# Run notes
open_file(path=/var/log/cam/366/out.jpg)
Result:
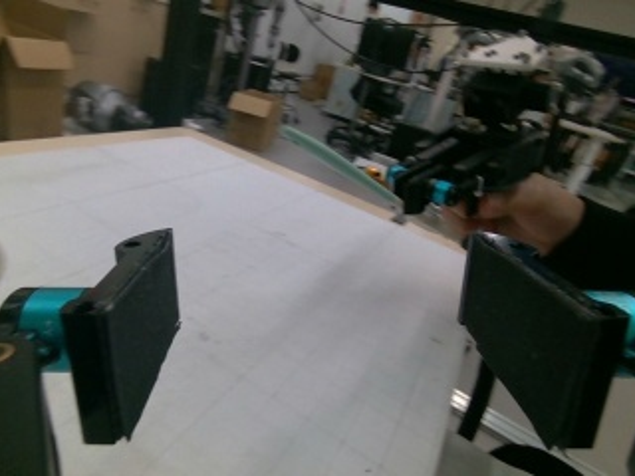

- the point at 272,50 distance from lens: 376.1 centimeters.
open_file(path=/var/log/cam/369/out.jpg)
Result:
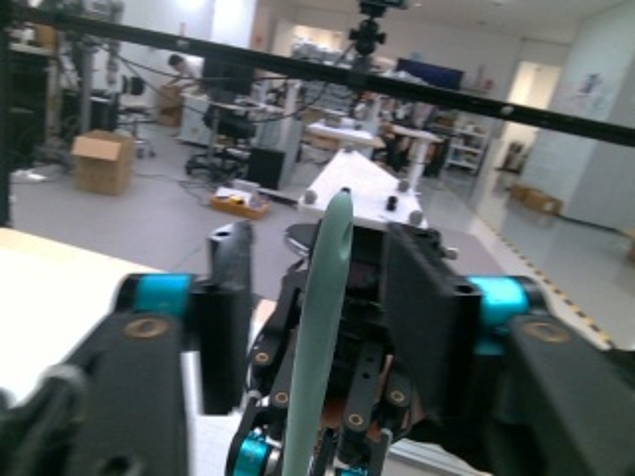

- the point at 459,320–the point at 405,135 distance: 536.5 centimeters.
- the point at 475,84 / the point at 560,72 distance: 94.2 centimeters.
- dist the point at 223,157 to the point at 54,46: 156.1 centimeters.
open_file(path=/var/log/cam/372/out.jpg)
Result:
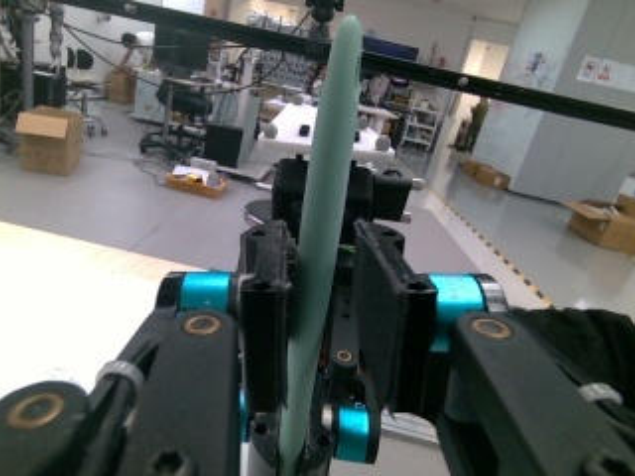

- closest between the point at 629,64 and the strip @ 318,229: The strip @ 318,229.
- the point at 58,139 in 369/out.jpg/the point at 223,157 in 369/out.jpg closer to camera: The point at 58,139 in 369/out.jpg.
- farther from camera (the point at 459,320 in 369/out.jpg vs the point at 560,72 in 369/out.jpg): The point at 560,72 in 369/out.jpg.
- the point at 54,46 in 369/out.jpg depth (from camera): 309.5 centimeters.
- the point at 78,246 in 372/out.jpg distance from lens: 57.9 centimeters.
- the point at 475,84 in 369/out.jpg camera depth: 536.9 centimeters.
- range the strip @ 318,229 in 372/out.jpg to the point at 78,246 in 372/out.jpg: 59.1 centimeters.
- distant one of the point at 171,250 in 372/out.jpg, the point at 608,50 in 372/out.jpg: The point at 608,50 in 372/out.jpg.
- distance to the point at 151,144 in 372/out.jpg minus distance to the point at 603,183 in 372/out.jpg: -102.3 centimeters.
